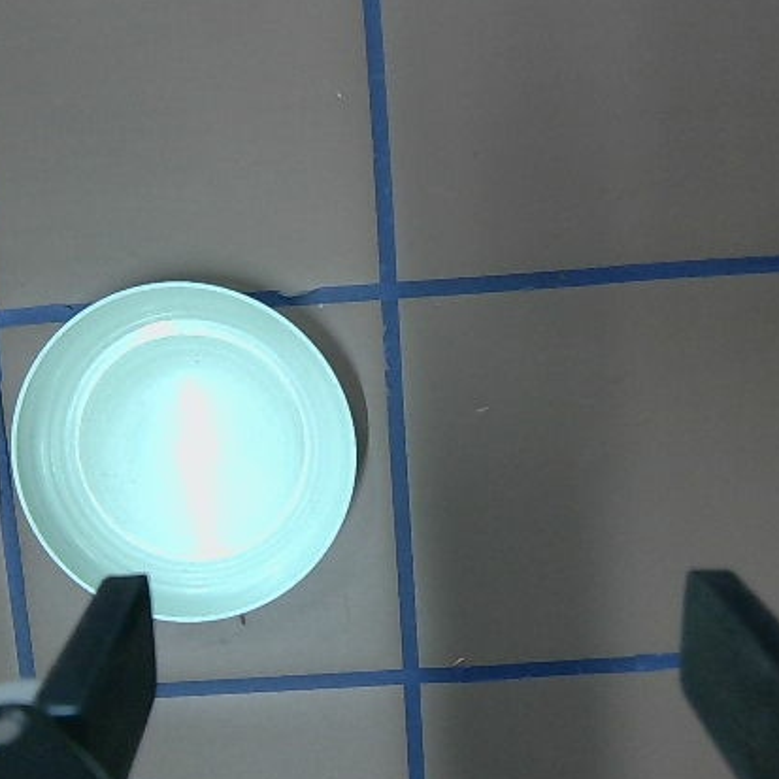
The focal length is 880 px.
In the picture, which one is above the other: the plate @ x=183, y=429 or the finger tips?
the plate @ x=183, y=429
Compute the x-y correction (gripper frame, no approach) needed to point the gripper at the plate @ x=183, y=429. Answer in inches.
left 4.7 / down 2.6
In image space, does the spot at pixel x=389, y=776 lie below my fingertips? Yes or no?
yes
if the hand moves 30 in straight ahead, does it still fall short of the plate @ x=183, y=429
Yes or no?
no
